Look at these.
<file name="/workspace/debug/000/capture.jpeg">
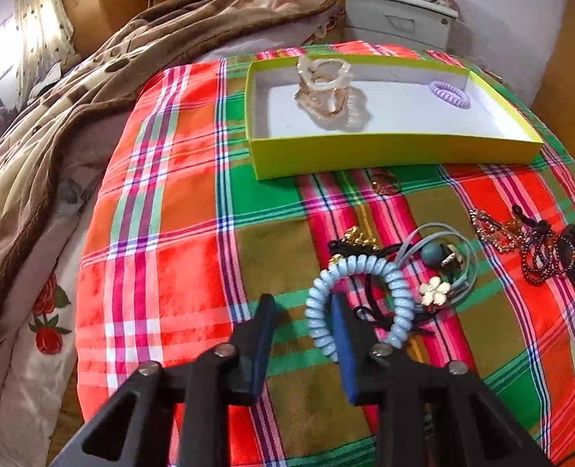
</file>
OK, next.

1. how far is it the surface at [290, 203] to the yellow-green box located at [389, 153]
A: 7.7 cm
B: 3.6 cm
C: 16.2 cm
A: 7.7 cm
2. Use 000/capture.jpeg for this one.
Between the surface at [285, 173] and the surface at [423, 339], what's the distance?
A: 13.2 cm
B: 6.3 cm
A: 13.2 cm
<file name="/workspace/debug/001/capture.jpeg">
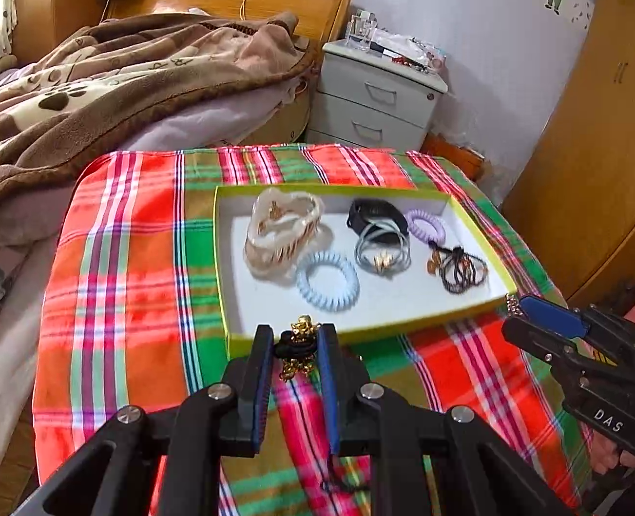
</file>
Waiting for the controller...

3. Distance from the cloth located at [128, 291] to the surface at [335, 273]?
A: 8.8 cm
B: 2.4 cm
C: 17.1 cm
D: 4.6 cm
C: 17.1 cm
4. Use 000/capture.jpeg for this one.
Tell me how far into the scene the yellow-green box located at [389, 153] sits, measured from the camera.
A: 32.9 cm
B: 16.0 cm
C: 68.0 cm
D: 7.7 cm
B: 16.0 cm
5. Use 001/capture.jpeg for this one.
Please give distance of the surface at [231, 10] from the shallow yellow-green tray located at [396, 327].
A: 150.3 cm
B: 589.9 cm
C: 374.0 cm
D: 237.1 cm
A: 150.3 cm
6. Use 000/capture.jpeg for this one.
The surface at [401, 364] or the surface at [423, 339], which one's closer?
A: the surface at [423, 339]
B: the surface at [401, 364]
B: the surface at [401, 364]
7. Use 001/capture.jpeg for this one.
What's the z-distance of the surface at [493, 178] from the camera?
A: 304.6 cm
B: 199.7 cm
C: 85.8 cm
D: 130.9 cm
D: 130.9 cm
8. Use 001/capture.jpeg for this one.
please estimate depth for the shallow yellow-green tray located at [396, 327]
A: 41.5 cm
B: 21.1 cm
B: 21.1 cm
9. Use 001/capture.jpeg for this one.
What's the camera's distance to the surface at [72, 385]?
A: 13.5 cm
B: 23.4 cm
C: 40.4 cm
A: 13.5 cm
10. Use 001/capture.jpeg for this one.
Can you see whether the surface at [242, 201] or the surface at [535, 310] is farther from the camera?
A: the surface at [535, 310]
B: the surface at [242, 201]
B: the surface at [242, 201]
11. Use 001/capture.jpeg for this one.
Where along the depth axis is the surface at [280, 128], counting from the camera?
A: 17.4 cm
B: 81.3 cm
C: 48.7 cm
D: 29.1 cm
B: 81.3 cm
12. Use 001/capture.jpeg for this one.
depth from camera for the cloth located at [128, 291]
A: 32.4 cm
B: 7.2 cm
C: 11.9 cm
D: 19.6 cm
D: 19.6 cm
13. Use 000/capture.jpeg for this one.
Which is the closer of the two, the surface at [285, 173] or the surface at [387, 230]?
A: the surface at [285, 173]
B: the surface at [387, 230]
B: the surface at [387, 230]
